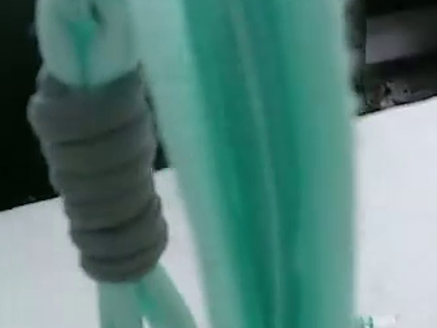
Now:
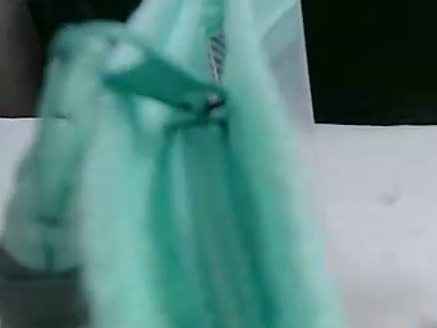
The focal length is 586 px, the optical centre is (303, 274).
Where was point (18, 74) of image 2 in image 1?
out of view
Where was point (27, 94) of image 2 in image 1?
out of view
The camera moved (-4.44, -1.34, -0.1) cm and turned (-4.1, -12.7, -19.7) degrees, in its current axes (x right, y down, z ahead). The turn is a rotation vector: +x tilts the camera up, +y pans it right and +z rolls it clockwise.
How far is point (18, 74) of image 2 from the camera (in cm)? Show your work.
Same point in image 1: out of view, so can't triangulate
Depth by eye ≈ 121.5 cm
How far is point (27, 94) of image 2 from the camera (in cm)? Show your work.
Same point in image 1: out of view, so can't triangulate
Depth by eye ≈ 126.3 cm
